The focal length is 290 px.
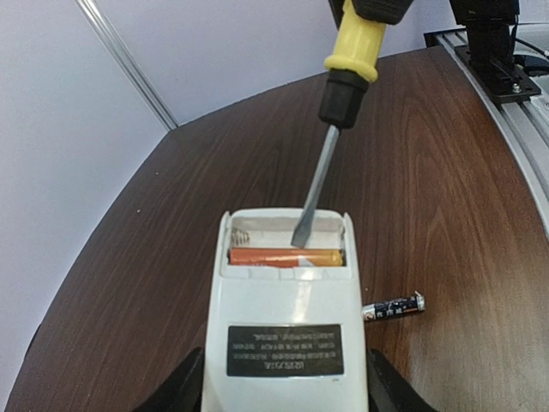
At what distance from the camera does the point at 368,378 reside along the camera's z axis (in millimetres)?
84

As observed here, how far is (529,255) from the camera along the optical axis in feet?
0.483

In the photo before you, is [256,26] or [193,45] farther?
[193,45]

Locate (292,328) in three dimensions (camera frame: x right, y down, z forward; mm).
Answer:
(4, 37, 89)

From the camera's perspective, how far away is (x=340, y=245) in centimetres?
11.4

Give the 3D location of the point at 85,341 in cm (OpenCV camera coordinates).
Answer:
(-25.9, 16.7, 29.6)

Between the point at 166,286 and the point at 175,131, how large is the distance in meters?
0.535

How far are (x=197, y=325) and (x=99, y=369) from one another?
0.153m

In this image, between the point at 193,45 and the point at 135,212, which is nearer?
the point at 135,212

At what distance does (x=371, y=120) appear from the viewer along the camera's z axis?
0.338 m

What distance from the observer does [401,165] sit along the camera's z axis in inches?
10.36

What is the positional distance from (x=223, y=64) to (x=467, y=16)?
533 mm

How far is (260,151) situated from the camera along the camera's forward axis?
40.7 centimetres

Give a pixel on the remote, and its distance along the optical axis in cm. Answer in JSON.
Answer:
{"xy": [283, 335], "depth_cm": 8.7}

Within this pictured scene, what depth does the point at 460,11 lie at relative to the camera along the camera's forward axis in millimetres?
243

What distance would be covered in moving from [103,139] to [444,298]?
73.1 centimetres

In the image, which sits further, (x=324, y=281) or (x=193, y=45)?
(x=193, y=45)

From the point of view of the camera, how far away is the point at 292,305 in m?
0.094
